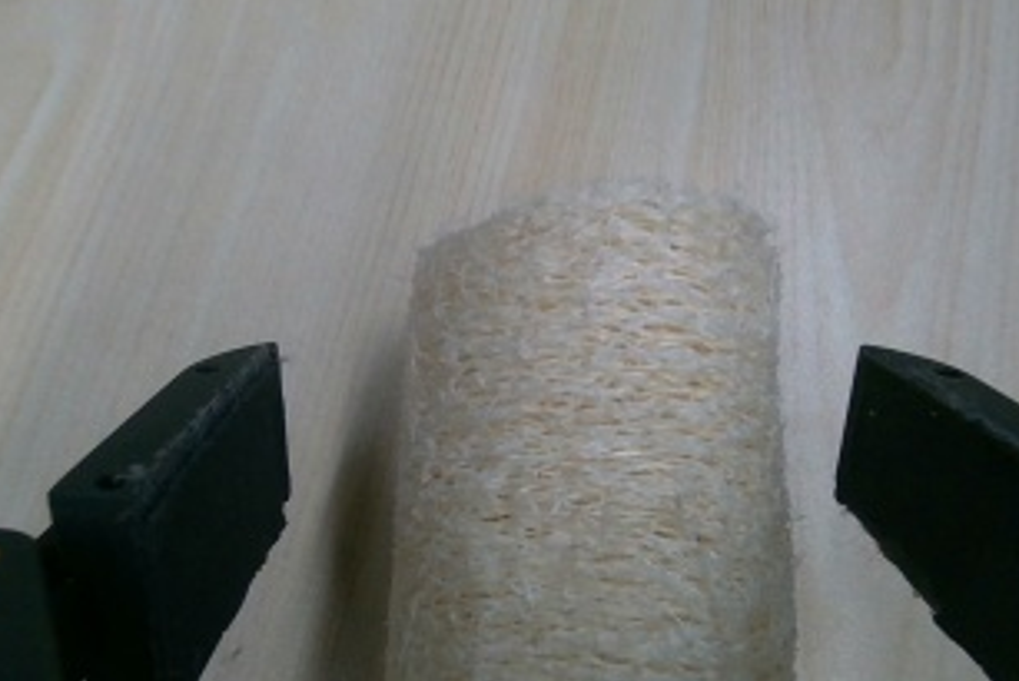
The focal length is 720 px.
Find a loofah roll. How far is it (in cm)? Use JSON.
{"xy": [592, 606], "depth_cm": 6.8}
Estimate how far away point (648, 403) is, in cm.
7.3
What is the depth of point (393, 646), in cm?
8.0
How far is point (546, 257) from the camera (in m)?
0.078
